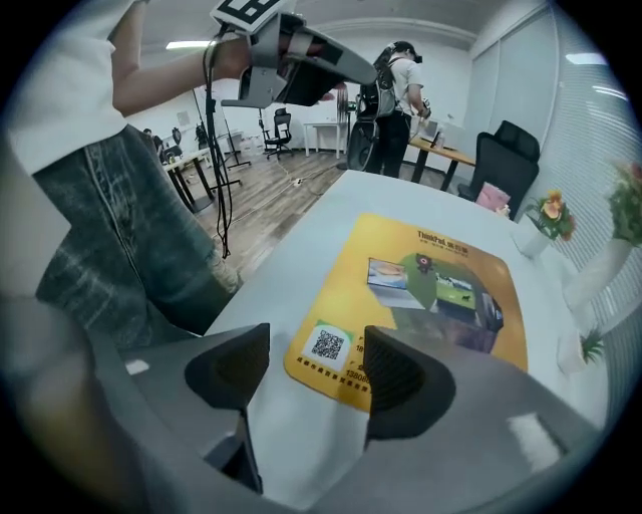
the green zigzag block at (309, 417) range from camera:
no green zigzag block visible
closest to lens, pixel (281, 229) or the mat at (430, 292):
the mat at (430, 292)
